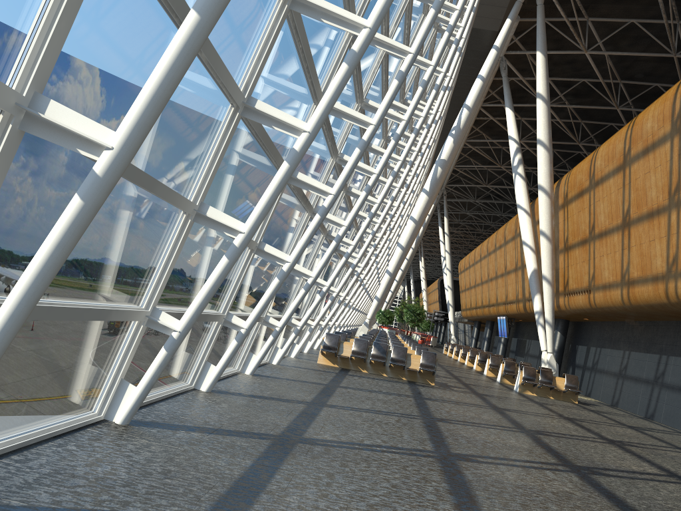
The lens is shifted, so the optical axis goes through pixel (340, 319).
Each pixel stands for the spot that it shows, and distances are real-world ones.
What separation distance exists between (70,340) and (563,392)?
17.1 m

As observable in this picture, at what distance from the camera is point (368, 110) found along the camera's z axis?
35.9 feet

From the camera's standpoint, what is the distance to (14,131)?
9.71ft

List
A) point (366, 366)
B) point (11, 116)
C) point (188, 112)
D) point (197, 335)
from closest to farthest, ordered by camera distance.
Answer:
1. point (11, 116)
2. point (188, 112)
3. point (197, 335)
4. point (366, 366)

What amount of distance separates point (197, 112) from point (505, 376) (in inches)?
747

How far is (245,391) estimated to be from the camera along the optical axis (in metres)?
9.01

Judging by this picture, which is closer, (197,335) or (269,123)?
(269,123)

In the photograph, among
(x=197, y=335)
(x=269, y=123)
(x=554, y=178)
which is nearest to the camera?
(x=269, y=123)

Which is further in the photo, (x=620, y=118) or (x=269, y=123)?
(x=620, y=118)

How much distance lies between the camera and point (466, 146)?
47936 millimetres

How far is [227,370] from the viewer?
10.4 meters

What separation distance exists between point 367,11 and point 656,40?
27.3 meters

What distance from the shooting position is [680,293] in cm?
1359

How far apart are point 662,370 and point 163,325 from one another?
1647cm

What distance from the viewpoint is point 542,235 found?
22403 millimetres

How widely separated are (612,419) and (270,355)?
9173mm

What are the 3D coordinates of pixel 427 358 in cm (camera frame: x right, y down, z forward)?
(239, 109, 1601)

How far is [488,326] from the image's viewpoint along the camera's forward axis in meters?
44.4

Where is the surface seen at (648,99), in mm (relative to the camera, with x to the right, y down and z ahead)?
(18966, -13512, 36075)

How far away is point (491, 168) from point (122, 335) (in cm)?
5215

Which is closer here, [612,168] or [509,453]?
[509,453]

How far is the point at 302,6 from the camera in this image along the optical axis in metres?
5.59

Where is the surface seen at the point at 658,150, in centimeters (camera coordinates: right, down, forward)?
(767, -407, 1416)
